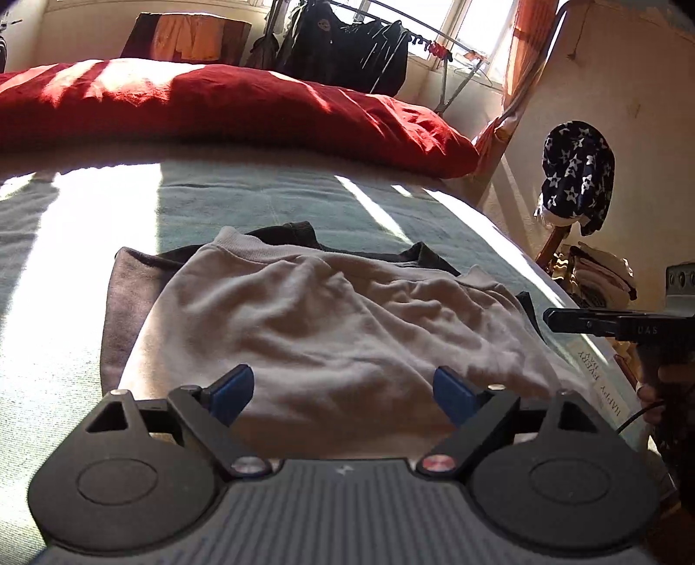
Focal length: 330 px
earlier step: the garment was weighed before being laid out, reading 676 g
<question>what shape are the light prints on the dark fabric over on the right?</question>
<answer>they're shaped like stars.</answer>
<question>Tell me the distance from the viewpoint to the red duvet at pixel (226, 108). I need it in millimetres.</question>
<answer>529 mm</answer>
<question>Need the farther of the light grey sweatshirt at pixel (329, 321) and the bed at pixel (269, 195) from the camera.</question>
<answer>The bed</answer>
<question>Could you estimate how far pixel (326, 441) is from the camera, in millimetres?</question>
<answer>179 mm</answer>
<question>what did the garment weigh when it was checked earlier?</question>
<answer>676 g</answer>
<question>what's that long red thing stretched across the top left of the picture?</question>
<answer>it looks like a rolled-up red blanket or quilt.</answer>
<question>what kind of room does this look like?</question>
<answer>it looks like a sunlit bedroom with windows at the back.</answer>
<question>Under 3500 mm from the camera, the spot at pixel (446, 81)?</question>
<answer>Yes</answer>
